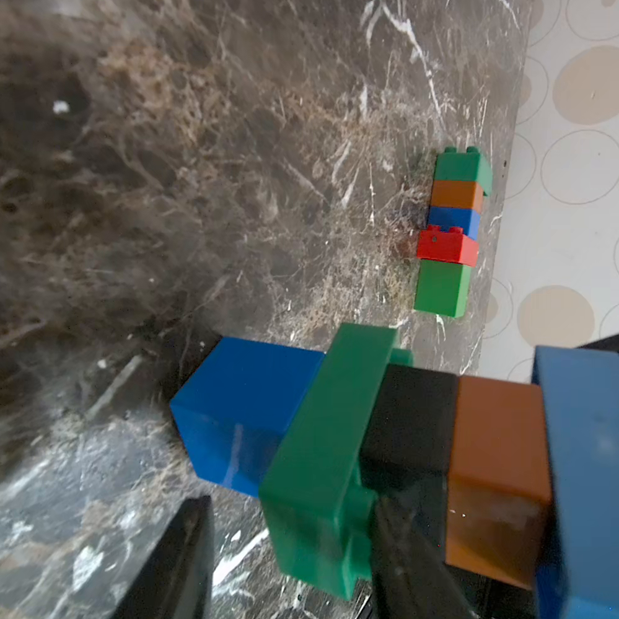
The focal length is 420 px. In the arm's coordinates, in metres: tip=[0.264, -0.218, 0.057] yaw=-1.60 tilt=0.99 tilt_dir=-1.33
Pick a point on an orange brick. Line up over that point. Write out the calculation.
Orange brick: pixel (501, 491)
Spot straight below the gripper: (288, 519)
Offset right in the image: about 0.020 m
Offset up in the image: about 0.012 m
Image right, in the arm's axes = (cos(yaw), sin(yaw)) = (cos(-1.60), sin(-1.60)) = (-0.029, -1.000)
Image up, in the arm's axes = (-sin(yaw), cos(yaw)) = (1.000, -0.029)
Move = offset right * image right + offset up * image up = 0.020 * (-0.029, -1.000) + 0.012 * (1.000, -0.029) = (0.011, -0.020) m
New position = tip + move = (0.264, -0.218) + (0.011, -0.020) = (0.275, -0.238) m
Length of the move = sqrt(0.011^2 + (-0.020)^2) = 0.023 m
Lined up before moving (within 0.02 m)? 0.023 >= 0.02, so no
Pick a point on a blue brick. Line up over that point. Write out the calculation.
Blue brick: pixel (233, 406)
Spot straight below the gripper: (288, 519)
Offset right in the image: about 0.015 m, ignoring height (the point only appears left of the landing spot because of the viewpoint)
Offset up in the image: about 0.010 m
Image right, in the arm's axes = (cos(yaw), sin(yaw)) = (cos(-1.60), sin(-1.60)) = (-0.029, -1.000)
Image up, in the arm's axes = (-sin(yaw), cos(yaw)) = (1.000, -0.029)
Move = offset right * image right + offset up * image up = 0.015 * (-0.029, -1.000) + 0.010 * (1.000, -0.029) = (0.010, -0.015) m
New position = tip + move = (0.264, -0.218) + (0.010, -0.015) = (0.274, -0.233) m
Length of the move = sqrt(0.010^2 + (-0.015)^2) = 0.018 m
Lined up before moving (within 0.02 m)? 0.018 < 0.02, so yes
